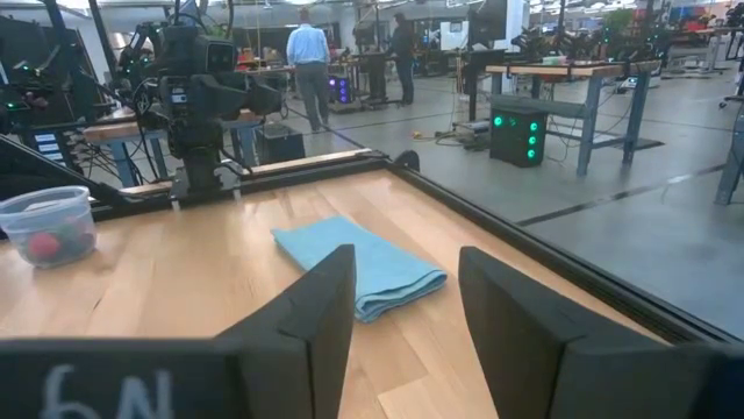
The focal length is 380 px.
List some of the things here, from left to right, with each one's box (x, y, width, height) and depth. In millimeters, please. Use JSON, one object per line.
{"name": "clear plastic container", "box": [0, 186, 95, 82], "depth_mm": 487}
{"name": "wooden workbench", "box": [0, 170, 650, 249], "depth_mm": 470}
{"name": "red ball", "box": [28, 233, 32, 27], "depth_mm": 491}
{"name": "wooden workbench", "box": [83, 109, 177, 35], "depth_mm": 1688}
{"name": "black computer tower", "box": [255, 123, 51, 41], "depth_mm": 2500}
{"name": "folded blue cloth", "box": [272, 216, 174, 106], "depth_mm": 399}
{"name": "black computer tower", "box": [328, 76, 27, 28], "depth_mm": 5481}
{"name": "black monitor", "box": [353, 21, 24, 26], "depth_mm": 5043}
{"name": "wooden workbench", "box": [486, 61, 174, 16], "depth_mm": 2748}
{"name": "black computer tower", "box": [489, 108, 57, 60], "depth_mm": 3231}

